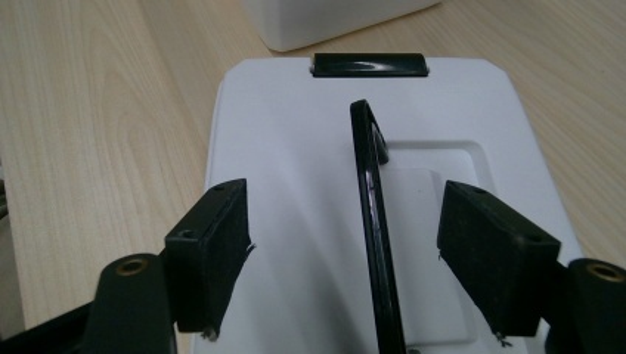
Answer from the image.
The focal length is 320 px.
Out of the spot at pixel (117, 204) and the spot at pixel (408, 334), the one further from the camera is the spot at pixel (117, 204).
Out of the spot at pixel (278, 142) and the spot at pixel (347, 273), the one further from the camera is the spot at pixel (278, 142).
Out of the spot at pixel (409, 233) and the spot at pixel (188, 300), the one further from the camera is the spot at pixel (409, 233).
